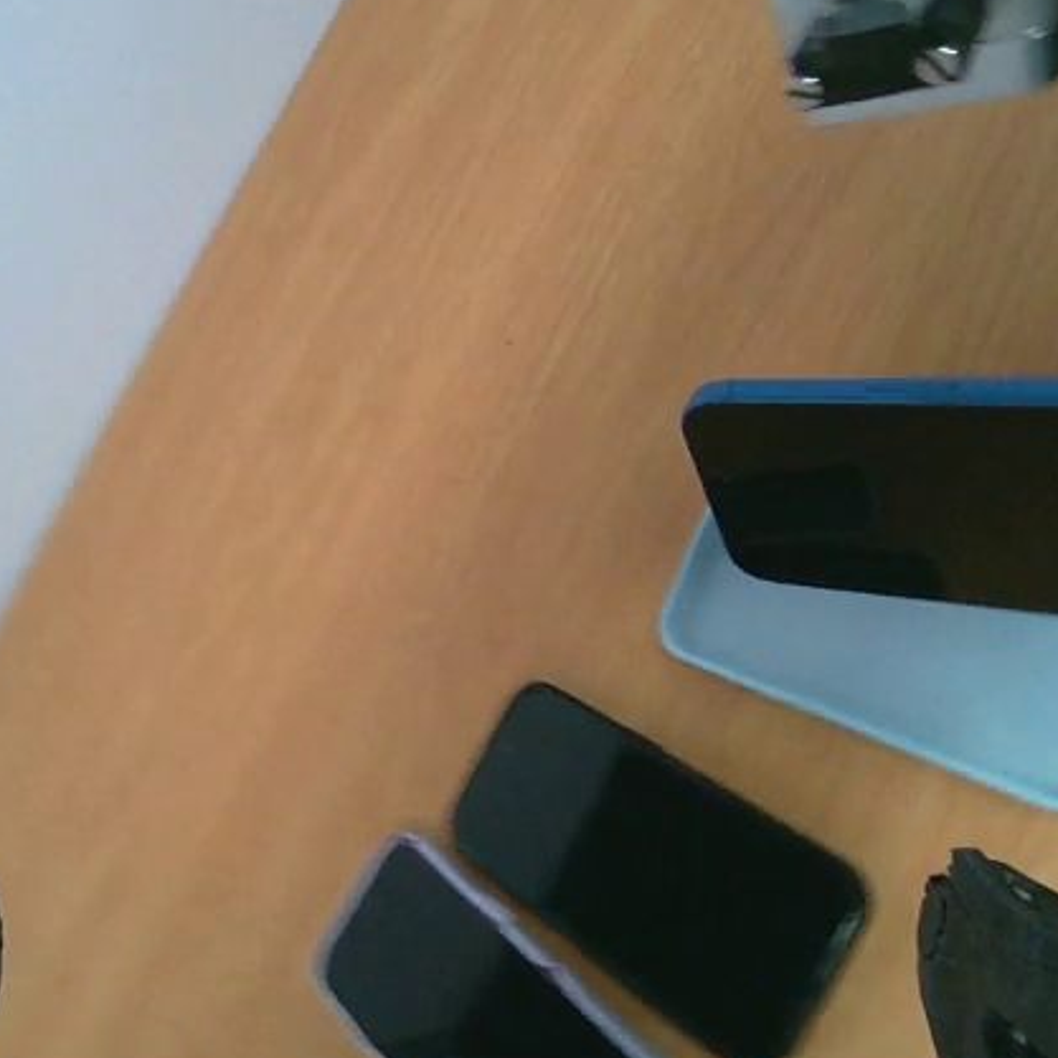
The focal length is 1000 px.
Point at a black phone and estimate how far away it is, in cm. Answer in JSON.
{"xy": [666, 874], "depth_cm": 34.0}
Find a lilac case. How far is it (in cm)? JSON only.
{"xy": [485, 1036], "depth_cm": 35.7}
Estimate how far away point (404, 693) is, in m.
0.44
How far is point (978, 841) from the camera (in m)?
0.30
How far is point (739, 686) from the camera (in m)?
0.36
